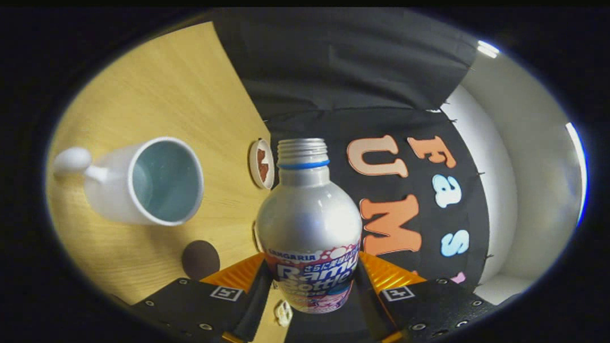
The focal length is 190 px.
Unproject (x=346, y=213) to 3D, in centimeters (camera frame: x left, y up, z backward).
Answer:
(-2.3, -2.6, -9.8)

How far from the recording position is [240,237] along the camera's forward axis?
0.412m

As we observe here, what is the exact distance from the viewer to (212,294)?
2.47 inches

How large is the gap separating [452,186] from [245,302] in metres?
1.104

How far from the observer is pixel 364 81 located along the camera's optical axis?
75.0 centimetres

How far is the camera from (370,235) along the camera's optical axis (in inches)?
30.57

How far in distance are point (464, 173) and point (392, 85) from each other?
0.704 m

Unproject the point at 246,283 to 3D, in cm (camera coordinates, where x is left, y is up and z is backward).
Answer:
(3.5, -7.4, -8.5)

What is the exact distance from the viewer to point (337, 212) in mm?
95

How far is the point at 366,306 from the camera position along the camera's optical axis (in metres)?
0.074

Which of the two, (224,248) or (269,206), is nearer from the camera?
(269,206)

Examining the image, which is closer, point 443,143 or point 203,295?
point 203,295

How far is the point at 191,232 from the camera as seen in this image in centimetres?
24.0

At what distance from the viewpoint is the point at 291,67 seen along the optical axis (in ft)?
2.158

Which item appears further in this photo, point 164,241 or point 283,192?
point 164,241

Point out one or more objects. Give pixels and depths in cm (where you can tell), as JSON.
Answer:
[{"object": "pale wall", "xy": [525, 164]}, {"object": "small round coaster", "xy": [260, 164], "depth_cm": 59.0}, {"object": "silver bottle", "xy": [308, 220], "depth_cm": 9.0}, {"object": "white cup", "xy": [145, 182]}, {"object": "wooden table", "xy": [167, 90]}, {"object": "black cloth wall", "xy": [349, 73], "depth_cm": 70.6}]

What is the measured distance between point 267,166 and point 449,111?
56.97 inches

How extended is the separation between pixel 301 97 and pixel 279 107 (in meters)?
0.120
